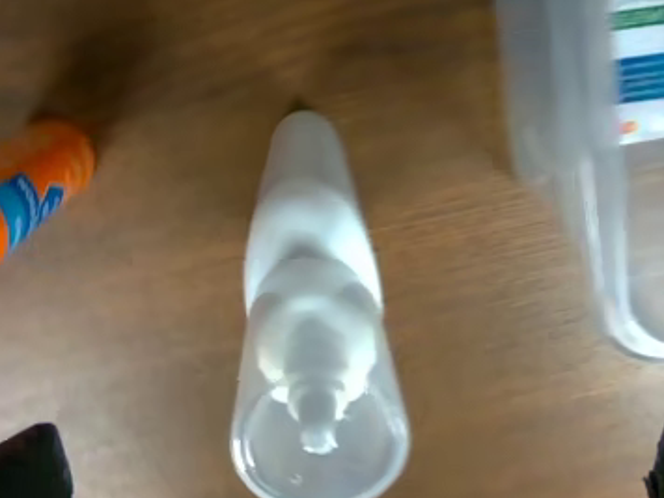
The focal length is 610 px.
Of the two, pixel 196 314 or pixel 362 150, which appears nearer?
pixel 362 150

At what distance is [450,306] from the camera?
25.4 cm

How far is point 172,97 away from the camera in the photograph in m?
0.219

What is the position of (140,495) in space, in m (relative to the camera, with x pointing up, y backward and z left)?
(-0.115, -0.289, 0.089)

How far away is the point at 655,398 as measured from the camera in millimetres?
276

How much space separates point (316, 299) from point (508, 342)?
0.545ft

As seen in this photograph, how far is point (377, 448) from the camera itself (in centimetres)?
10.8

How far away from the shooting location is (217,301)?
9.86 inches

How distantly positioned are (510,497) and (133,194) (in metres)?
0.227

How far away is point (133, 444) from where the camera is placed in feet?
0.911

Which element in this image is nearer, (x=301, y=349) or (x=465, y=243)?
(x=301, y=349)

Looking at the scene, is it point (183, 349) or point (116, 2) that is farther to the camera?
point (183, 349)

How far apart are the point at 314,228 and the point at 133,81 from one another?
12.0cm

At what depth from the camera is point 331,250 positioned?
0.131m

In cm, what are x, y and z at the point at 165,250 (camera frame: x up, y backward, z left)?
(-0.1, -24.1, 6.5)

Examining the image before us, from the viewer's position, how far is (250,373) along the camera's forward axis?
0.114m

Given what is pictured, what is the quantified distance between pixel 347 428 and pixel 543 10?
16.9cm

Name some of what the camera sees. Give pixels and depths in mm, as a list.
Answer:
- white bottle [310,332]: 115 mm
